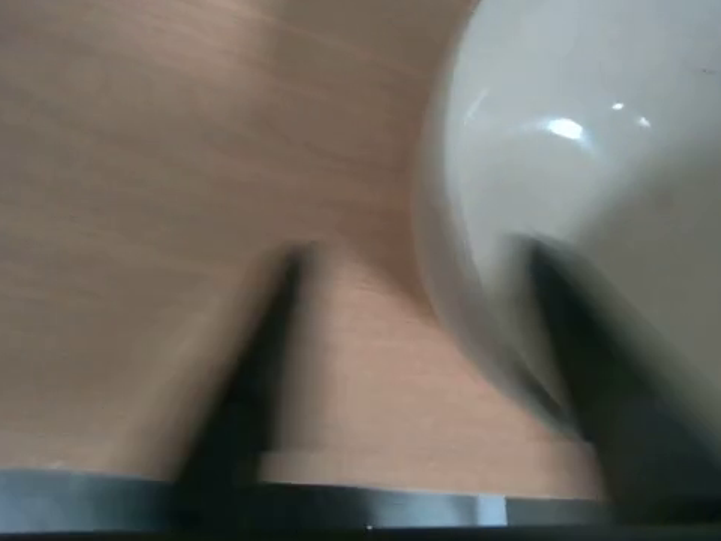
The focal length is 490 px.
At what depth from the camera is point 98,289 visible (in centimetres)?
11.5

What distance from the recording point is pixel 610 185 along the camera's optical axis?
18.3 centimetres

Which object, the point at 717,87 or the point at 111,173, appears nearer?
the point at 111,173

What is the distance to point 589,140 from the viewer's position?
17.8cm

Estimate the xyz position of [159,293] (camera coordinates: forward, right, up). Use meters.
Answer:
(0.119, -0.048, -0.006)

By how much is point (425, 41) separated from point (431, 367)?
103 mm

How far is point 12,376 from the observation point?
0.108 meters

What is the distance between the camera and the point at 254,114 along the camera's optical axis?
0.133 metres

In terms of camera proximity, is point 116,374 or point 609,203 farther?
point 609,203

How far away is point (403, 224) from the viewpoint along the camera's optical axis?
0.142 m

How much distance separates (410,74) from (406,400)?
0.098 meters

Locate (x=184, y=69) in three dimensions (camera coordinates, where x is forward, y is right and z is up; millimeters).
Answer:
(129, -46, 52)

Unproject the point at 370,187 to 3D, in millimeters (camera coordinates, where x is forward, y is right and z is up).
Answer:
(141, 3, 24)

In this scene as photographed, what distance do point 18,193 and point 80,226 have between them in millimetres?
14

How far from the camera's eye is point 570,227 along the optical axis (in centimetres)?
18.4

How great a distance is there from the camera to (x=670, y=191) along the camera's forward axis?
17.8 centimetres

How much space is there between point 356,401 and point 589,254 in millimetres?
113

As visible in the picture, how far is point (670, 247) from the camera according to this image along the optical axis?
0.592 feet

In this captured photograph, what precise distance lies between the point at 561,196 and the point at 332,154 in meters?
0.093

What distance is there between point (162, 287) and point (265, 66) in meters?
0.066

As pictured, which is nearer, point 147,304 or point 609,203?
point 147,304
